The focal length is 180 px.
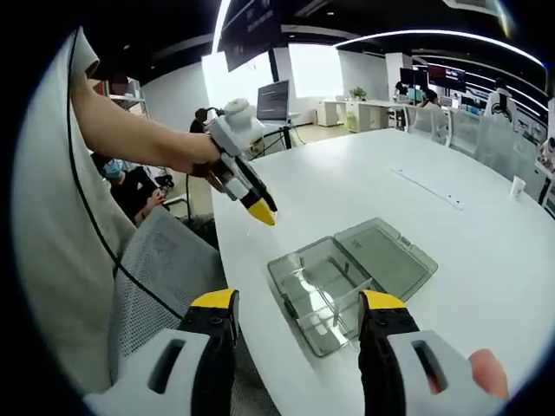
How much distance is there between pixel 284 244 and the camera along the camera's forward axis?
36.2 centimetres

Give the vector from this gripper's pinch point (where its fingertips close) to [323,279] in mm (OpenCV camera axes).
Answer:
(40, 57, 155)

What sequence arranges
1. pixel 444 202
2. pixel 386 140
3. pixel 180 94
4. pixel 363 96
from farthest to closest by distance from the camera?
1. pixel 363 96
2. pixel 180 94
3. pixel 386 140
4. pixel 444 202

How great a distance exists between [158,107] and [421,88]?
543.7 cm

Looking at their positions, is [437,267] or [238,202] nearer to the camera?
[437,267]

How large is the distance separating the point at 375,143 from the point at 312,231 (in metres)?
0.69

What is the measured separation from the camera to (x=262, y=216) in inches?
10.82

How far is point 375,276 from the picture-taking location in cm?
24.5

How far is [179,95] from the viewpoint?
2.71 meters

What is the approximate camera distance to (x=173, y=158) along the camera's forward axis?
229 mm

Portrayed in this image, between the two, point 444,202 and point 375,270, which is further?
point 444,202

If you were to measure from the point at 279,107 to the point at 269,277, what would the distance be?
838 millimetres

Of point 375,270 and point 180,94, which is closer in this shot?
point 375,270

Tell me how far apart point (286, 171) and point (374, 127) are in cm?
391.6

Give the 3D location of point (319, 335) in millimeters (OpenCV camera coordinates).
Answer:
(37, 171, 207)

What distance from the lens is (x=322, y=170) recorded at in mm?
612

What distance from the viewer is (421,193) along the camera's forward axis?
0.43 m

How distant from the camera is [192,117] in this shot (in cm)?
305.6

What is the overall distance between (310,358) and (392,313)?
0.598 feet

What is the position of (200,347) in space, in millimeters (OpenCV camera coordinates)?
(-35, 51, 48)

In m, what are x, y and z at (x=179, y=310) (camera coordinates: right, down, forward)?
(-0.160, 0.141, 0.195)

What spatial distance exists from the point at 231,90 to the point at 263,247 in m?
3.94

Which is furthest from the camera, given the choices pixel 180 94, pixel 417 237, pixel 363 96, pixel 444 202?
pixel 363 96

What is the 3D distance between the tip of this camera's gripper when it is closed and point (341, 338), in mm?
147

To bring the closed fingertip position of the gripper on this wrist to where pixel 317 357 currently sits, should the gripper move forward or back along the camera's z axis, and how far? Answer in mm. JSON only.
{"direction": "forward", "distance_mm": 53}

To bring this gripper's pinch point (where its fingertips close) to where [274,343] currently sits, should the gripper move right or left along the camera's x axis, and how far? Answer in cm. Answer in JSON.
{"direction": "left", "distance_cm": 3.6}

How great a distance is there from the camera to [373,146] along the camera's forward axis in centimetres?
76.7
